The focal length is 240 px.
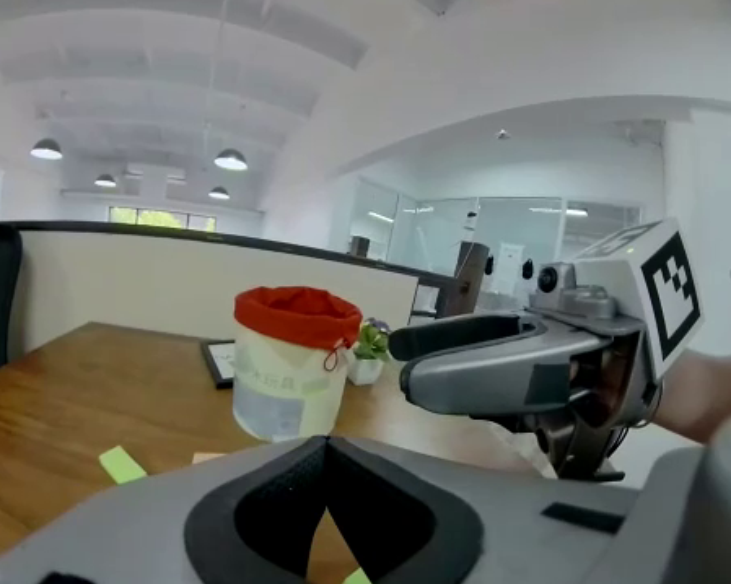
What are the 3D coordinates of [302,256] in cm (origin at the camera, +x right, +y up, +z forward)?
(-21.2, 12.4, 80.9)

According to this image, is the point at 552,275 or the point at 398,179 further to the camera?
the point at 398,179

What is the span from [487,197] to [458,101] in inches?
79.73

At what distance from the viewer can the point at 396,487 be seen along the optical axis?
0.200 feet

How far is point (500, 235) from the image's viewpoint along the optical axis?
3.280 meters

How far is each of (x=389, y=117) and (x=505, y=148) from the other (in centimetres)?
170.1

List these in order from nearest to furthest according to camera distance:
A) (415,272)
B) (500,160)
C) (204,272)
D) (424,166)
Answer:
(204,272), (415,272), (500,160), (424,166)

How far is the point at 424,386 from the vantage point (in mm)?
109

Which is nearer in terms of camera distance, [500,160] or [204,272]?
[204,272]

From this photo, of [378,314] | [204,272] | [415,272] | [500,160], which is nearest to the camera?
[204,272]

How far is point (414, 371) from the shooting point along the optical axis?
0.114m

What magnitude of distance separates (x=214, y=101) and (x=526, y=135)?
4.558 metres

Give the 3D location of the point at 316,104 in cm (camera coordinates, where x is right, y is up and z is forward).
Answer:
(-70.9, 316.9, 358.9)

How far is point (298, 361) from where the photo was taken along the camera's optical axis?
275mm

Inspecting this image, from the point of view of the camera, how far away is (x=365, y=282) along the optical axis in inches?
39.20

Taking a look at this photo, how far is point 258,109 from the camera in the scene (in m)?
3.515

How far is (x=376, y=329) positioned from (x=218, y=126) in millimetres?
5318

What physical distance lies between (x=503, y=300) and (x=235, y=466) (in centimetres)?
369.0

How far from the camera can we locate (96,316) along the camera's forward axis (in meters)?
0.445

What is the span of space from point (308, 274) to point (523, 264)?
3.162 metres

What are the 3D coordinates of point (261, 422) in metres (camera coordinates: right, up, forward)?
(-0.138, -0.177, 0.285)

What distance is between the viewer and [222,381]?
37.6 centimetres

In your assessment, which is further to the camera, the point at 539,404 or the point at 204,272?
the point at 204,272
